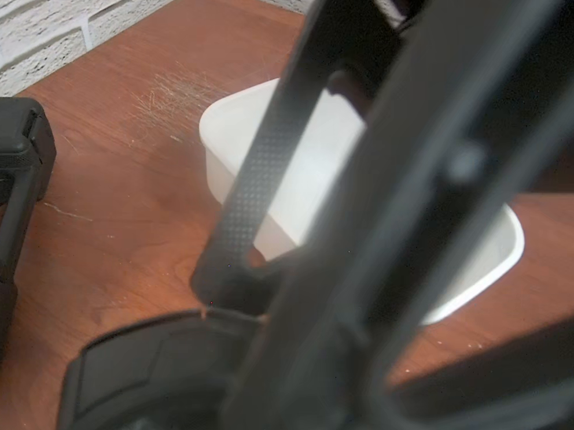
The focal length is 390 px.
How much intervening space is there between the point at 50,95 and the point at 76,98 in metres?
0.033

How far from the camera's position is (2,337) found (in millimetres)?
226

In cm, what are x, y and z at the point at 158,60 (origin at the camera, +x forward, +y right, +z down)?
(51.6, -17.4, -19.3)

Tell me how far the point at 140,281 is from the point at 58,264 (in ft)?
0.237

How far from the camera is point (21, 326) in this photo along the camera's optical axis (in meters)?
0.253

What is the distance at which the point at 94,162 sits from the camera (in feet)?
1.232

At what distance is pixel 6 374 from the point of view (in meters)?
0.230

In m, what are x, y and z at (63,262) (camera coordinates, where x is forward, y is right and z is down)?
(0.296, -0.188, 0.037)

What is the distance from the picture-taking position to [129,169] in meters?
0.379

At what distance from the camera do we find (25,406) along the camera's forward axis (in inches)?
8.69

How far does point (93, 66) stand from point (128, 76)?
0.167ft

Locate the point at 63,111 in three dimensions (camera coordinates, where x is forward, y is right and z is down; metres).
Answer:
(0.417, -0.258, -0.114)

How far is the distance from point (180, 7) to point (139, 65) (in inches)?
6.70

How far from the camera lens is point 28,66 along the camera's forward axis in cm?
44.9

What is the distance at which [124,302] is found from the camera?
28.6 centimetres

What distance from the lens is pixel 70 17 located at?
48.3 centimetres

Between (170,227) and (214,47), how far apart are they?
0.313 metres
